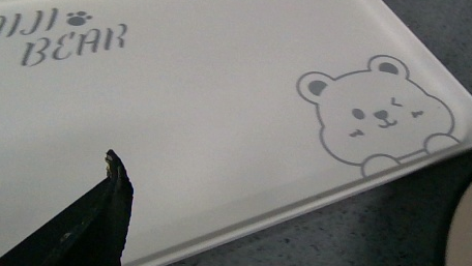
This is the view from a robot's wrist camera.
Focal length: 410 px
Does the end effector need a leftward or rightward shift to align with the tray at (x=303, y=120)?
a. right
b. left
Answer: a
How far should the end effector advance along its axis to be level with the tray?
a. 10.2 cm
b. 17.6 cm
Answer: b
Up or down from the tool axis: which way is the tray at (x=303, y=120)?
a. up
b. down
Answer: b
